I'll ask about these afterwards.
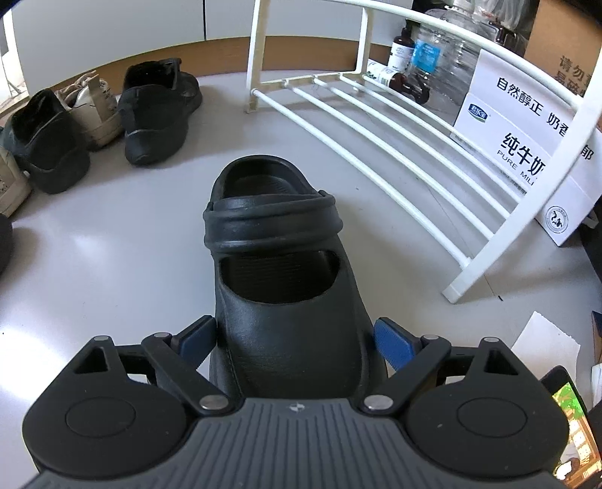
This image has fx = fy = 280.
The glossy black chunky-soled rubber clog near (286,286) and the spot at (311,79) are 17.8 inches apart.
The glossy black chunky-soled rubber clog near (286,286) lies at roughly 5.1 inches from the camera.
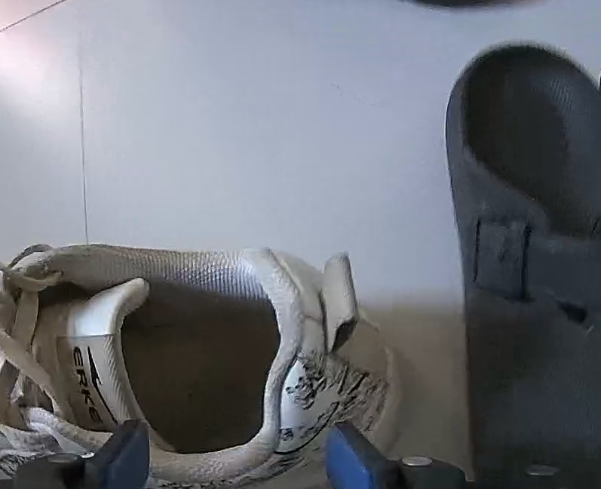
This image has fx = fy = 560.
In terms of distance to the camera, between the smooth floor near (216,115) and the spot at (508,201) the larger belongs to the smooth floor near (216,115).
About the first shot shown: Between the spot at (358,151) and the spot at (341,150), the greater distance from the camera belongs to the spot at (358,151).
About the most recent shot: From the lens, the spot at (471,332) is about 9.1 inches away.
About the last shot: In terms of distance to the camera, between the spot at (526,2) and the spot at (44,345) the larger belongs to the spot at (526,2).
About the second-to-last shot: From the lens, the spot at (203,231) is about 10.5 inches away.
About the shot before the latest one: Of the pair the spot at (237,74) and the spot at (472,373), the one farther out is the spot at (237,74).
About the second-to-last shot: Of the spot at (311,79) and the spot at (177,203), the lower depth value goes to the spot at (177,203).
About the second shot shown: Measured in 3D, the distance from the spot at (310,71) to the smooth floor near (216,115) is 2.5 inches.
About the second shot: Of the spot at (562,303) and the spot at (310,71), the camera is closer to the spot at (562,303).
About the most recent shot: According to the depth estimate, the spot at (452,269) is 10.9 inches from the camera.
